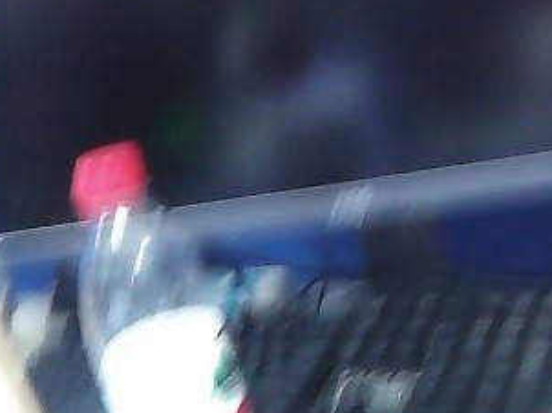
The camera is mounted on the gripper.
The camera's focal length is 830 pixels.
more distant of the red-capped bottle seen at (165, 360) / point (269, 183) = point (269, 183)
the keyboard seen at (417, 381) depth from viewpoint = 47.7 cm
